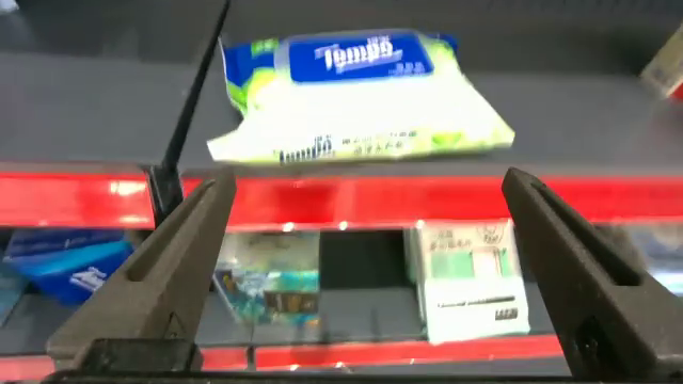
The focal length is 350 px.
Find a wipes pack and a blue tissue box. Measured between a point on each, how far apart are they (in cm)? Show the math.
Wipes pack: at (345, 95), depth ≈ 23.2 cm
Blue tissue box: at (67, 259), depth ≈ 49.3 cm
Gap in the image plane ≈ 41.4 cm
Depth gap = 49.3 - 23.2 = 26.1 cm
Straight-line distance = √(gap in the image plane² + depth gap²) = √(41.4² + 26.1²) = 48.9 cm
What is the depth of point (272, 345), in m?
0.566
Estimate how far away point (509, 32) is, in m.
0.403
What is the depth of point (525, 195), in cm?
11.1
